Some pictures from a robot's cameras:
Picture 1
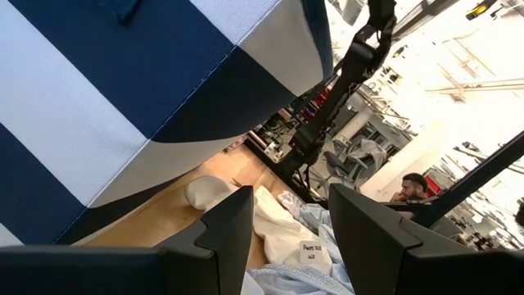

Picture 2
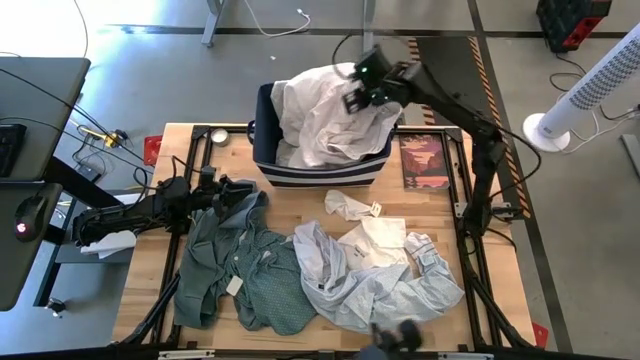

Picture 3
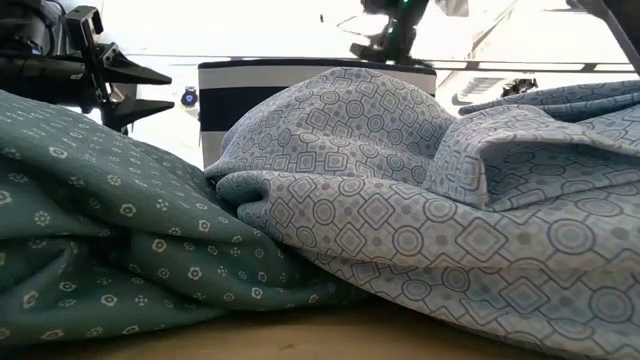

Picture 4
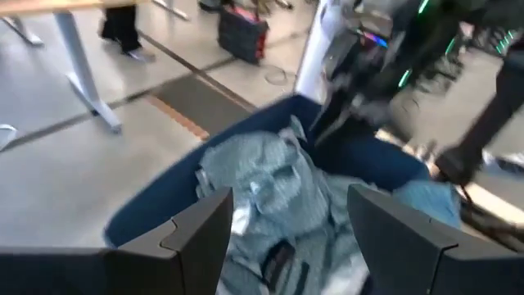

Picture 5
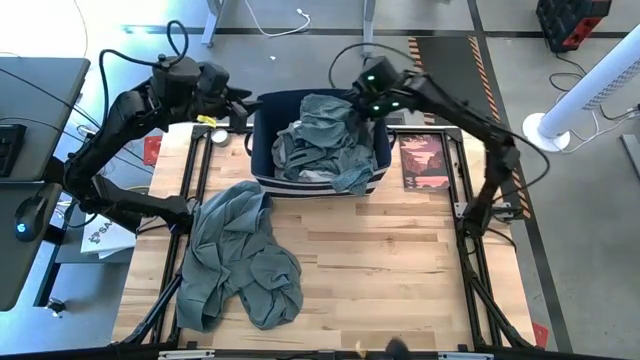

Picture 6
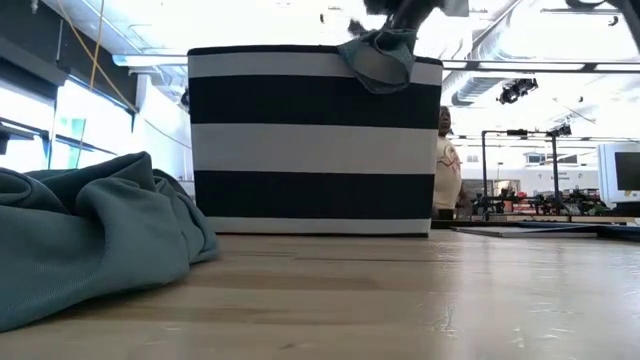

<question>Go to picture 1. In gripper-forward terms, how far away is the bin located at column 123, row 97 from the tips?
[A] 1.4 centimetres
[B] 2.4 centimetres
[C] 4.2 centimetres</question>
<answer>C</answer>
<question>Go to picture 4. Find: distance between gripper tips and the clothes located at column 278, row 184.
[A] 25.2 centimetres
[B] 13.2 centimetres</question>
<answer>A</answer>
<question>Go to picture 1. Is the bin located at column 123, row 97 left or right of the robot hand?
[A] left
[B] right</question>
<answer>A</answer>
